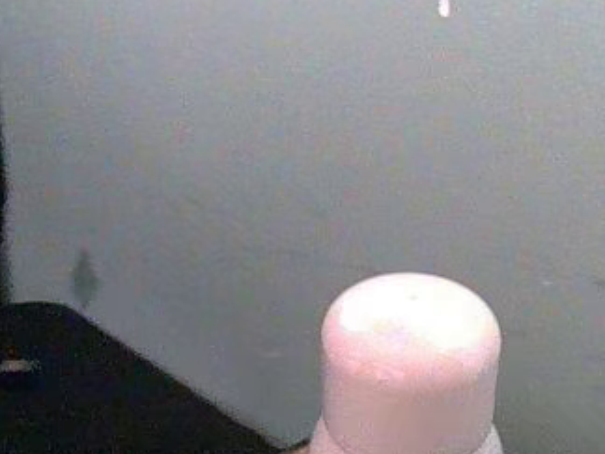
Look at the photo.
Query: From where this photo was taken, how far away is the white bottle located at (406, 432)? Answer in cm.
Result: Around 12.5 cm
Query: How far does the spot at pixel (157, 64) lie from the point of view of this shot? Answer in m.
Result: Around 0.687 m
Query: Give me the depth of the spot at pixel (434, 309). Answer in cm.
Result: Around 12.8 cm
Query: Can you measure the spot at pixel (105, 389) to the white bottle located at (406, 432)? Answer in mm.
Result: Around 632 mm
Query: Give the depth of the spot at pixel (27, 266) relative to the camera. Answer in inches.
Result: Around 38.9 in
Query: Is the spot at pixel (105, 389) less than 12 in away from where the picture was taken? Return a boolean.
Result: False
